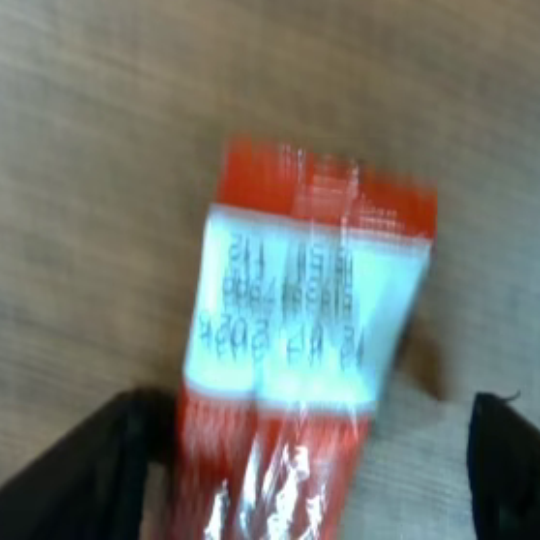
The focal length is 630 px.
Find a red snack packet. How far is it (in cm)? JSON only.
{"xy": [320, 231], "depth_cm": 7.6}
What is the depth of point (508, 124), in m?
0.092
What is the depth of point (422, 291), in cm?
9.8
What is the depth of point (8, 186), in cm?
8.7
